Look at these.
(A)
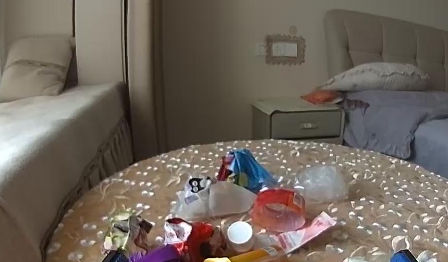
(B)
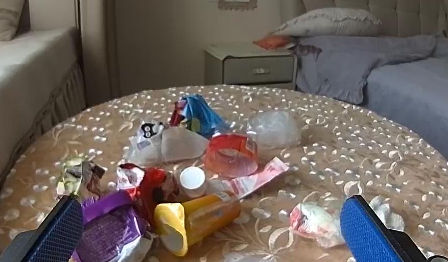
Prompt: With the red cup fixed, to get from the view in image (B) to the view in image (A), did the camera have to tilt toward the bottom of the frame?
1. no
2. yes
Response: 1. no

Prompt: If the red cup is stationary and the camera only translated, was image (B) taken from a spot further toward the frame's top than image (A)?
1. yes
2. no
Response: 2. no

